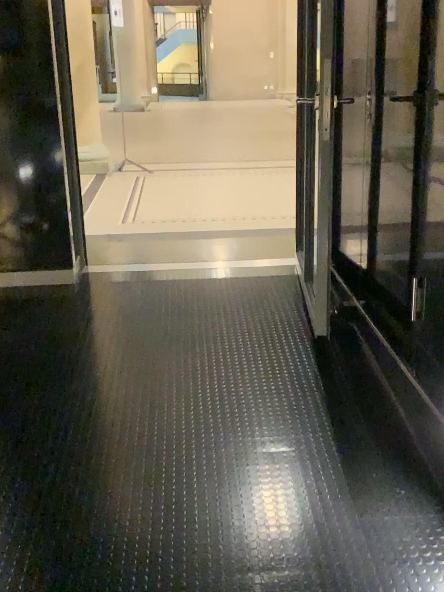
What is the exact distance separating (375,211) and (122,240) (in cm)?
183

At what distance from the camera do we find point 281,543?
7.41 ft

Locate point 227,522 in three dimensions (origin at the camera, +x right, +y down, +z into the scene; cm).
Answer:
(2, 70, 237)

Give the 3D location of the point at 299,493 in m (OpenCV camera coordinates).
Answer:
(0.25, 0.64, 2.49)

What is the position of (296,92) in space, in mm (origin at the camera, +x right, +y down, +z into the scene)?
(369, -1013, 3794)

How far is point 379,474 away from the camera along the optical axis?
259 cm

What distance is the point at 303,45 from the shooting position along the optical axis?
3.67m

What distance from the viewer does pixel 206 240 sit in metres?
4.95

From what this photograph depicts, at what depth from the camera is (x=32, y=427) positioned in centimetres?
294

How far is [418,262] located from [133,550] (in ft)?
4.41

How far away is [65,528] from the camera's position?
7.76 ft

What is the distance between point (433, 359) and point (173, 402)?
1.07 metres

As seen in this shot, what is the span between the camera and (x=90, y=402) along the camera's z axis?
10.2ft

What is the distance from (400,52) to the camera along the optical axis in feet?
11.6

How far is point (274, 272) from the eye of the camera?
4543 millimetres

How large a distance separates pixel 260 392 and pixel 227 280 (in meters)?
1.44

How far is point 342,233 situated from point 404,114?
28.5 inches
